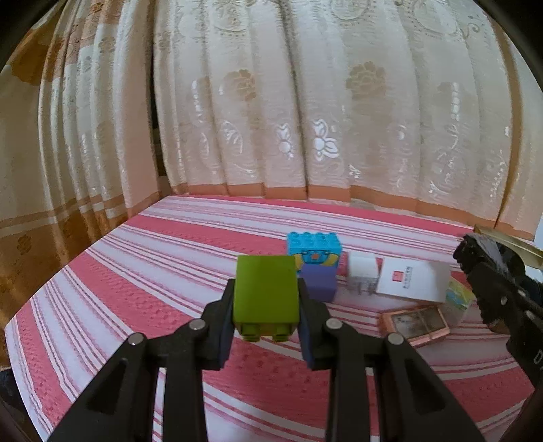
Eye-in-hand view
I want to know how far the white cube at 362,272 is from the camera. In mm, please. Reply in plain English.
Its depth is about 209 mm.

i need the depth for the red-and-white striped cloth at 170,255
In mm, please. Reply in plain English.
The camera is 294 mm from the red-and-white striped cloth at 170,255.

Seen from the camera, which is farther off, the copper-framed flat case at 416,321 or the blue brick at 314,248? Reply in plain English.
The blue brick, I'd say.

